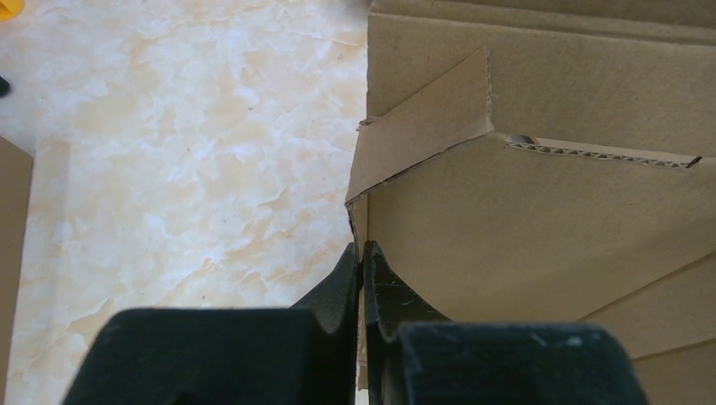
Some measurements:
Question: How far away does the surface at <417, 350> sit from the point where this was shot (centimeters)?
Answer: About 3.2 centimeters.

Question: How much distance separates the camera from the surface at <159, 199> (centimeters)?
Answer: About 28.7 centimeters.

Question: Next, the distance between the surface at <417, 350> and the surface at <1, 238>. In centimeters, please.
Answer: About 33.3 centimeters.

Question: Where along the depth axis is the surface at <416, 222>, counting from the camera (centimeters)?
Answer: About 15.9 centimeters.

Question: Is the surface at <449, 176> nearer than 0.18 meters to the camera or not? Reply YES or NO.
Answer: YES.

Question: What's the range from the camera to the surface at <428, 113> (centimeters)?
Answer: About 9.5 centimeters.

